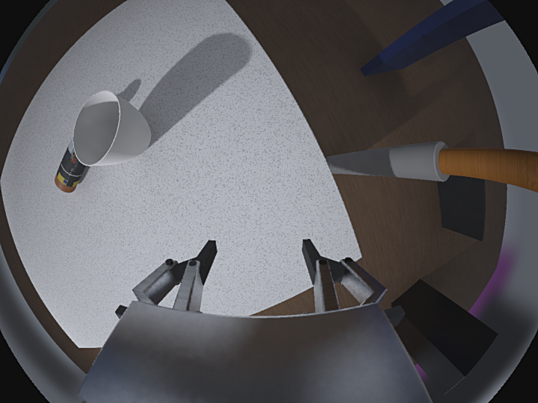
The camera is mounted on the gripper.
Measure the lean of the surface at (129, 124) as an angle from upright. 2 deg
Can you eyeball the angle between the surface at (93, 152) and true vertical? 4 deg
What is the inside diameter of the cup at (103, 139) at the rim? 3 inches
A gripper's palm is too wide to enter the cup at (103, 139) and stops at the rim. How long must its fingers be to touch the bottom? 4 inches
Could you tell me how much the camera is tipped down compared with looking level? 79 deg
